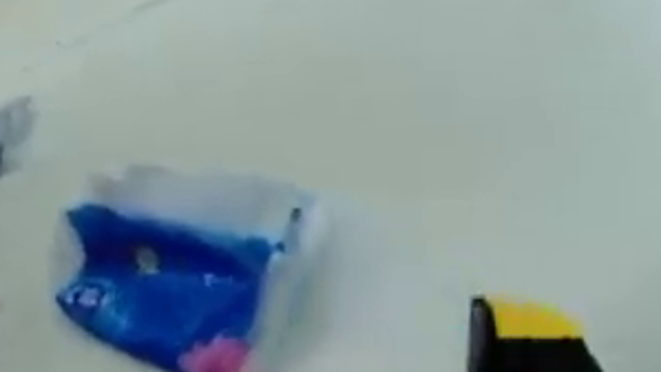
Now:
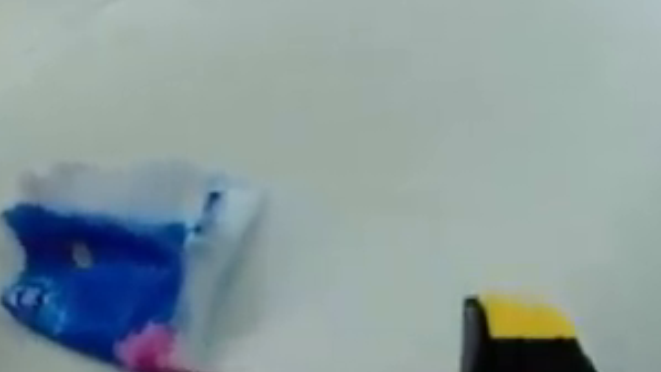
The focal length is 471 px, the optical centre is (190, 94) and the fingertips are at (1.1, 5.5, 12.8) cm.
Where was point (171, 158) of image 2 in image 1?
[245, 169]
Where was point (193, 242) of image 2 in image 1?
[277, 260]
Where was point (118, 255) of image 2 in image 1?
[187, 264]
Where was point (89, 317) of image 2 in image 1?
[152, 324]
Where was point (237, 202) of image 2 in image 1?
[316, 219]
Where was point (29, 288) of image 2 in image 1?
[87, 289]
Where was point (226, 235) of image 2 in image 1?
[304, 253]
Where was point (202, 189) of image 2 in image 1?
[284, 205]
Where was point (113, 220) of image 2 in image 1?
[187, 229]
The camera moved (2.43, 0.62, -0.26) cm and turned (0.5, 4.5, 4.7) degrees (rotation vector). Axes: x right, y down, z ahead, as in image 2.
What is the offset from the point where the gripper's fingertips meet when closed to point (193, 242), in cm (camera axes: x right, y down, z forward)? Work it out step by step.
In image 1: (277, 260)
Lens distortion: too large to triangulate
Depth ≈ 18.0 cm
Right of the camera = (x − centre x) × depth / focal length = (193 − 190) × 18.0 / 471 = 0.1 cm
Down from the camera = (y − centre y) × depth / focal length = (242 − 94) × 18.0 / 471 = 5.7 cm
From the fingertips = (right, down, depth) − fingertips = (0.1, 5.7, 18.0) − (1.1, 5.5, 12.8) = (-1.0, 0.2, 5.2) cm
Would the fingertips close on that exact spot? no
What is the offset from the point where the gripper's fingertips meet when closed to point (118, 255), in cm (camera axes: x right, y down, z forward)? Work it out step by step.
In image 1: (187, 264)
Lens distortion: too large to triangulate
Depth ≈ 22.1 cm
Right of the camera ≈ -3.5 cm
Down from the camera ≈ 7.9 cm
From the fingertips = (right, down, depth) − fingertips = (-3.5, 7.9, 22.1) − (1.1, 5.5, 12.8) = (-4.6, 2.4, 9.3) cm
Would the fingertips close on that exact spot? no
